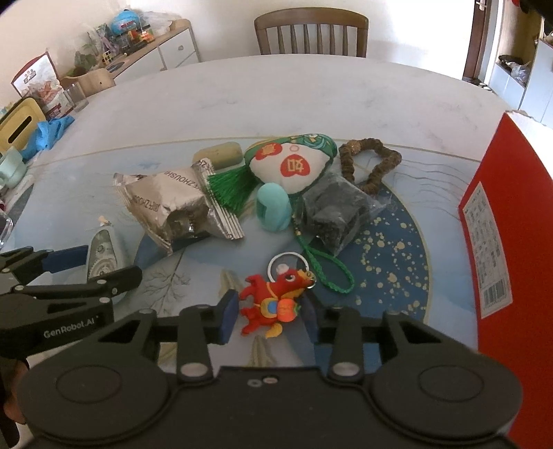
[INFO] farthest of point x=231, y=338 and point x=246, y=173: Point x=246, y=173.
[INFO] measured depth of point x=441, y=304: 15.1 cm.
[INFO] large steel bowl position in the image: Large steel bowl not visible.
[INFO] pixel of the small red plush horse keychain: x=272, y=304
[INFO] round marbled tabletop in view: Yes.
